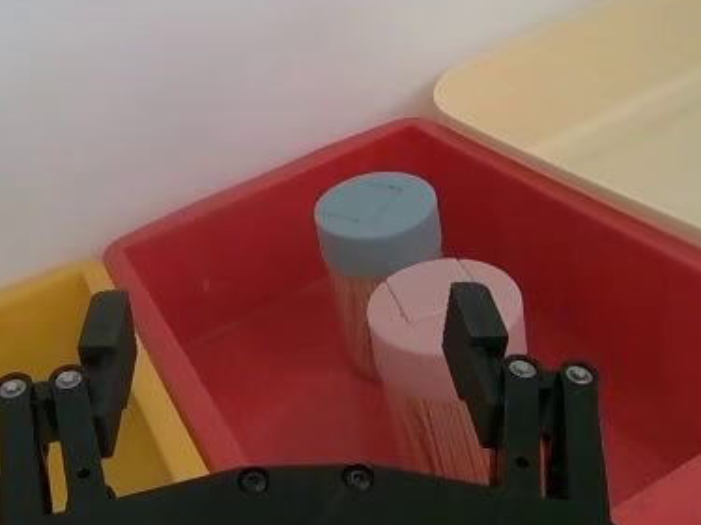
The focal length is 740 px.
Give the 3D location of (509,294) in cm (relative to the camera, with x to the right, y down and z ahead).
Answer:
(5.1, 1.0, 24.7)

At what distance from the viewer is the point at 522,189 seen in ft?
1.084

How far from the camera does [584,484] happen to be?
0.452 feet

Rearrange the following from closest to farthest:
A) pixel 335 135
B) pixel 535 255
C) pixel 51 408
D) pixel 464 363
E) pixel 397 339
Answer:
pixel 51 408, pixel 464 363, pixel 397 339, pixel 535 255, pixel 335 135

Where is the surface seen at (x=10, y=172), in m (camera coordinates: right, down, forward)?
(-0.151, -0.040, 0.311)

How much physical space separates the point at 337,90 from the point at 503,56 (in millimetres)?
109

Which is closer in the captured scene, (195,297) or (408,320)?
(408,320)

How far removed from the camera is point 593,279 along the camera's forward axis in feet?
1.019

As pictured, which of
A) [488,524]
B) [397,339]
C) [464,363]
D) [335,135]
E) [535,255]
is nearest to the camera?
[488,524]

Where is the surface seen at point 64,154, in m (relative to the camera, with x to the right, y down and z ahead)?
(-0.131, -0.049, 0.323)

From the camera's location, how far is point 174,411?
24.8 cm

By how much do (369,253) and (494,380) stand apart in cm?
14.2

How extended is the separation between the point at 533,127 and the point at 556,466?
0.350 metres

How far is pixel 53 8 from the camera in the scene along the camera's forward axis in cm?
29.6

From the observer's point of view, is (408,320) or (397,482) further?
(408,320)

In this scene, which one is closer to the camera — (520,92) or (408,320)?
(408,320)

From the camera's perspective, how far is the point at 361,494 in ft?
0.391

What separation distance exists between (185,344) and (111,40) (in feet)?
0.513

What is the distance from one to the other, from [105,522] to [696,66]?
1.713ft

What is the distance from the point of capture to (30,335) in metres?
0.329

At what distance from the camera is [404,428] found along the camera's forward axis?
0.264 metres

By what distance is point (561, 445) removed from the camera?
147 mm

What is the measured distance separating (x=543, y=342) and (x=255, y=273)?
5.76 inches
